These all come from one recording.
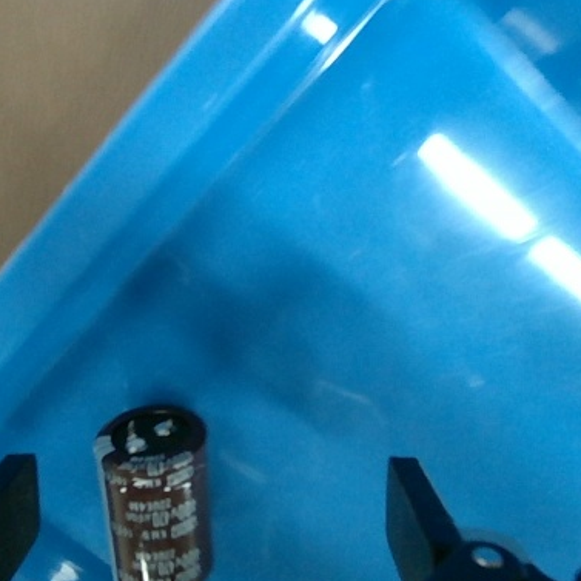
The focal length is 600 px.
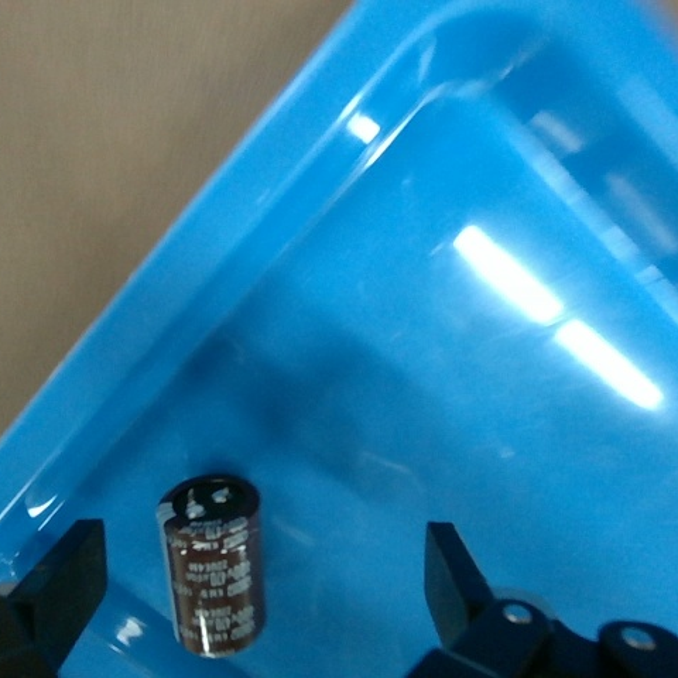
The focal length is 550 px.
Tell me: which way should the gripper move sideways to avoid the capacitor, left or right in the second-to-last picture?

right

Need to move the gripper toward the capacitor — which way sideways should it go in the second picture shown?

left

